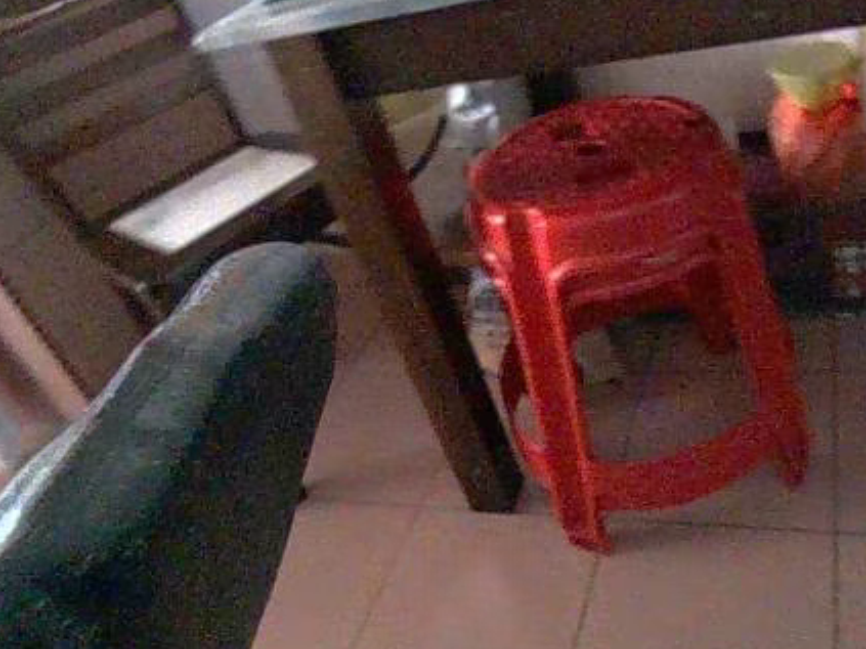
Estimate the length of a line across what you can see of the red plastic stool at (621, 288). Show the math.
Actual span ≈ 47.3 cm
Opposite edges: (566, 108), (687, 501)
Span in the image = √((687 - 566)² + (501 - 108)²) = 411 px
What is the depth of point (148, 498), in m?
0.06
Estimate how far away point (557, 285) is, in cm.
81.6
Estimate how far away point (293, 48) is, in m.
0.73
